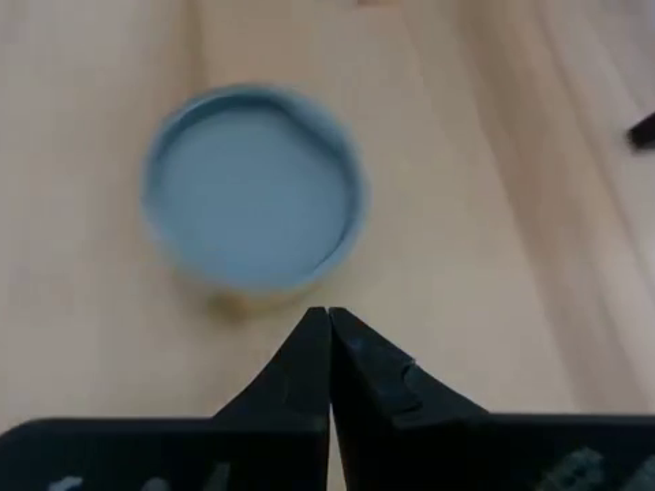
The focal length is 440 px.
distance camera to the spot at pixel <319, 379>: 2.7 inches
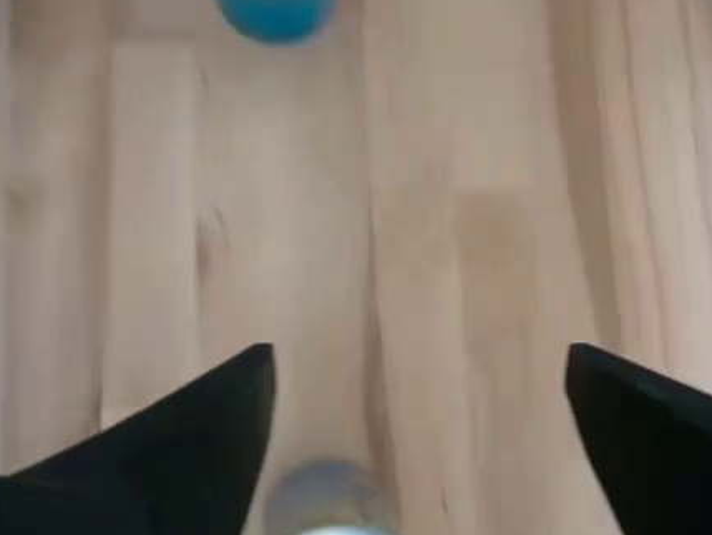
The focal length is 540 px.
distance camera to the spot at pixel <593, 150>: 12.1 inches
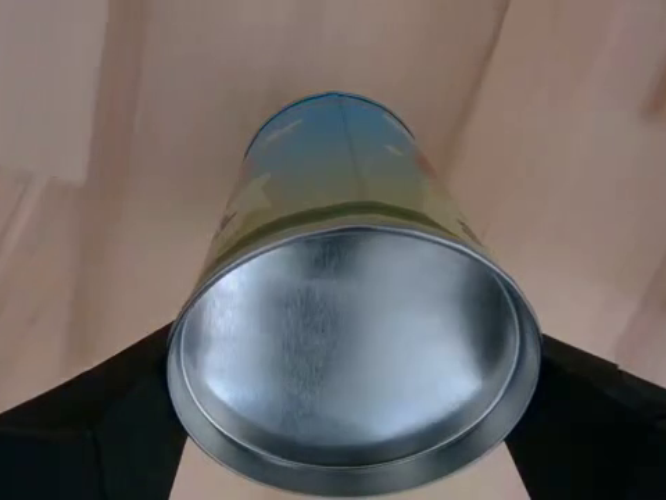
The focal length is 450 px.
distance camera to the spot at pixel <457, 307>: 3.1 inches
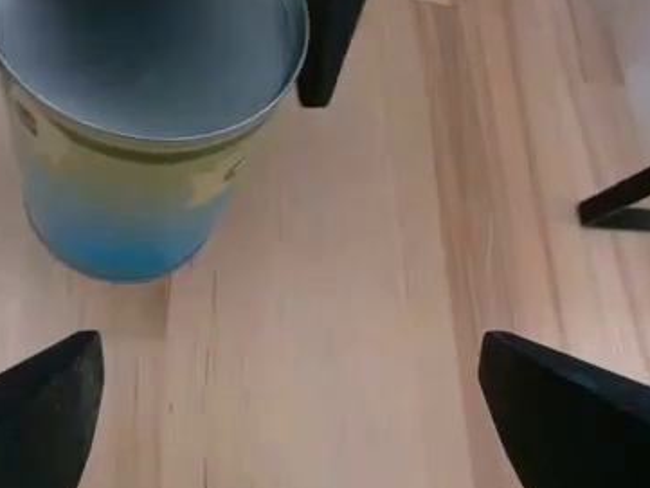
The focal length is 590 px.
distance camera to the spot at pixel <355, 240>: 9.0 inches
